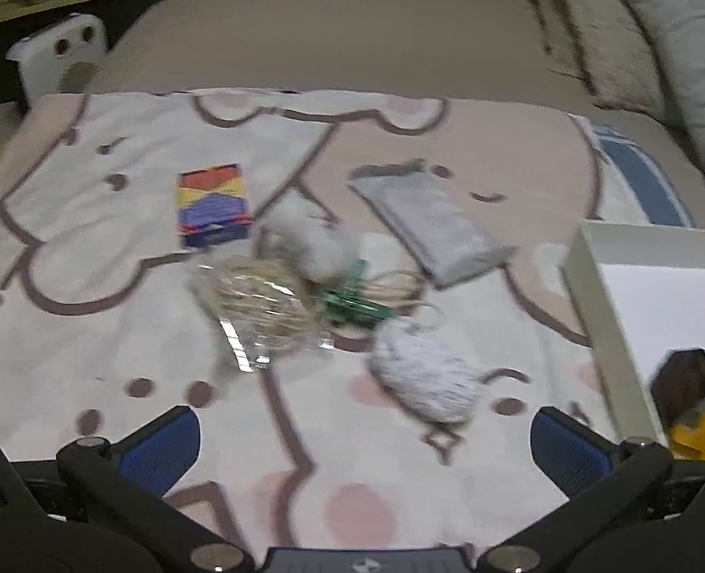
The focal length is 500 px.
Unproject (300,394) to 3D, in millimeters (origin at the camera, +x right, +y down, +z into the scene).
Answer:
(-35, 73, 331)

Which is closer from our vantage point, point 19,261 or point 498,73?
point 19,261

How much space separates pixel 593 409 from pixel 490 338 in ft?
0.32

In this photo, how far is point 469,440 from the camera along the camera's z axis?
0.32 m

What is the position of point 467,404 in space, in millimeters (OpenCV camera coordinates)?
(73, 75, 307)

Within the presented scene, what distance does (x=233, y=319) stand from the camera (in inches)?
13.35

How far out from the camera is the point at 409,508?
0.28m

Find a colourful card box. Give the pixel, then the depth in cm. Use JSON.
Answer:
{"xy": [213, 205], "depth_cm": 42.5}

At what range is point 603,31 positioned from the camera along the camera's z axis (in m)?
0.66

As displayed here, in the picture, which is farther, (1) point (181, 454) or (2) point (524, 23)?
(2) point (524, 23)

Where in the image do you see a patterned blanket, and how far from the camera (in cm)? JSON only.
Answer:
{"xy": [29, 314], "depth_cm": 34.5}

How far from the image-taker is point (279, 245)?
1.286ft

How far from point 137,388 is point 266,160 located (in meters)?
0.27

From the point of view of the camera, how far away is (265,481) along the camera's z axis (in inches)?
11.28

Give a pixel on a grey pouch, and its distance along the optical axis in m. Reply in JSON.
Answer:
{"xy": [426, 221], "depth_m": 0.423}

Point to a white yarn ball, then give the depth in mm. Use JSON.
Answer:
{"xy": [424, 376], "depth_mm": 311}

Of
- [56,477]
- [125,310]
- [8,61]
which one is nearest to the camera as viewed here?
[56,477]

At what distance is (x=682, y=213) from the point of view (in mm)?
482

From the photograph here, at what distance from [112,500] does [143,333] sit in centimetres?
30.2

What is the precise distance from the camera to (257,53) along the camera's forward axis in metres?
0.67

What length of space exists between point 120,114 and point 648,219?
23.58 inches
